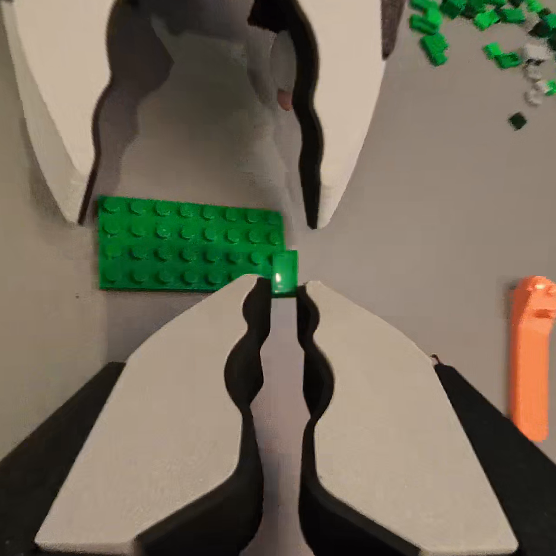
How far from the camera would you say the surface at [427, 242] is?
0.210 m
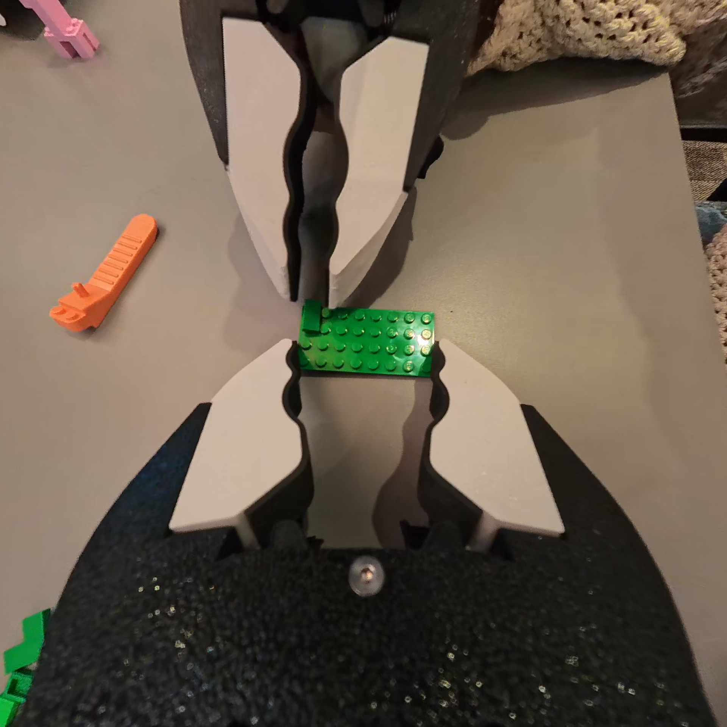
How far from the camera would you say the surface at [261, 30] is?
0.098 m
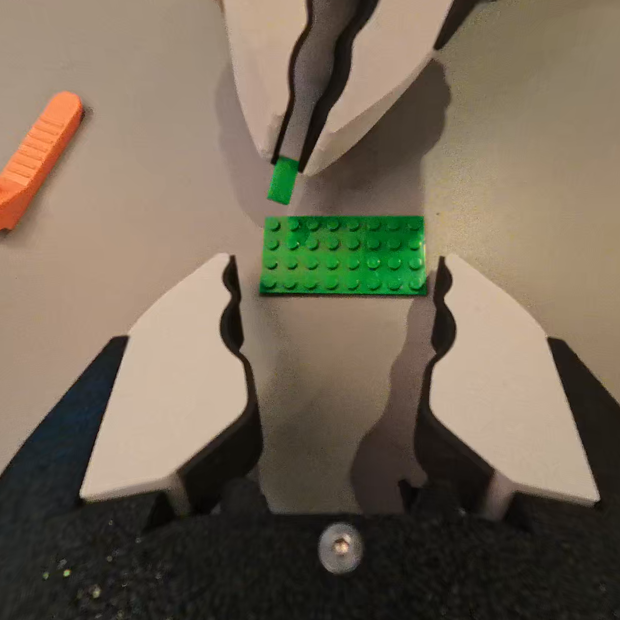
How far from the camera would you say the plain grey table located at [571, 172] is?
0.144 m
